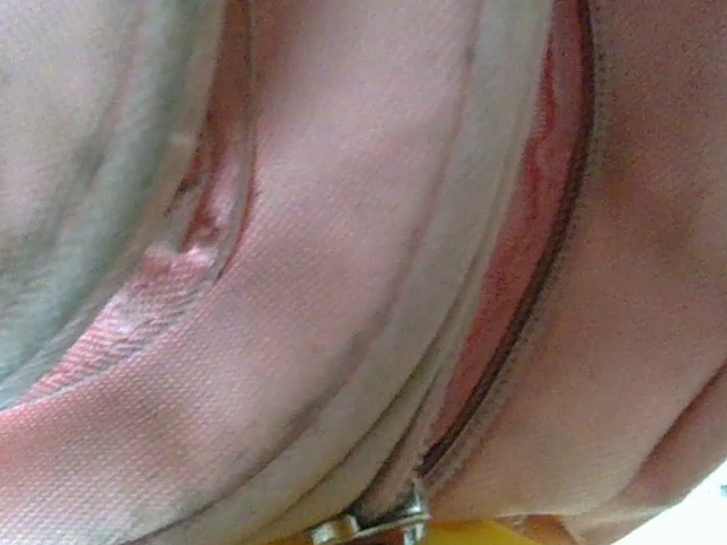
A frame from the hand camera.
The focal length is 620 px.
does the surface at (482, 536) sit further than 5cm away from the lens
Yes

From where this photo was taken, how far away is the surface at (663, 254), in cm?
7.5

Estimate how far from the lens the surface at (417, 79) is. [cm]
6.3

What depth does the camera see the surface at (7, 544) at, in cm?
6.8

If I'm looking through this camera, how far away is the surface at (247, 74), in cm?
6.6

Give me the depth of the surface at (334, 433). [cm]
6.8

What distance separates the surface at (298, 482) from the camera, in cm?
6.8

